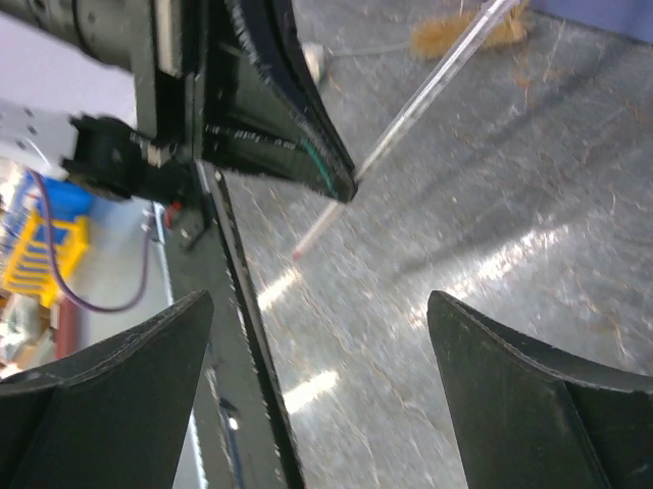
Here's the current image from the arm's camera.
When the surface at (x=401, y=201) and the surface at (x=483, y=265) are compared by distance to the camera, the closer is the surface at (x=483, y=265).
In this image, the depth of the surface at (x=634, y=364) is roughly 0.198 metres.
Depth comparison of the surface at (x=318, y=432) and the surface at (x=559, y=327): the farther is the surface at (x=318, y=432).
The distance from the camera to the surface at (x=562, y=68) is 0.245 metres.
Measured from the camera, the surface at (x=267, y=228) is 0.414 metres away.
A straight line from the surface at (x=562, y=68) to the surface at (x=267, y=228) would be 0.282 metres long.
